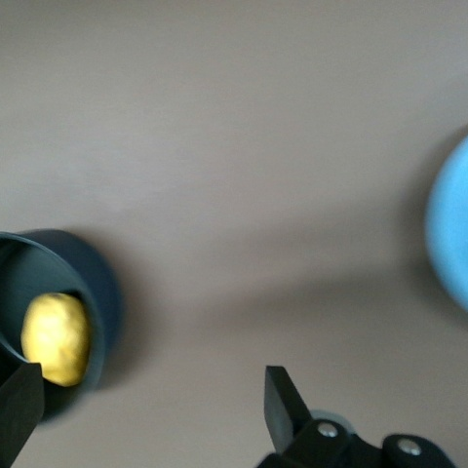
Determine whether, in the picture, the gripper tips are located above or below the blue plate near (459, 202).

Below.

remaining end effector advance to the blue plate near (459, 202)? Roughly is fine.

16cm.

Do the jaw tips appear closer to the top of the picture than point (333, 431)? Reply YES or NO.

YES.

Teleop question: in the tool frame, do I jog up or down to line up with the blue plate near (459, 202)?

Up.

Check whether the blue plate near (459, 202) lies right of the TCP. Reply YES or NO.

YES.

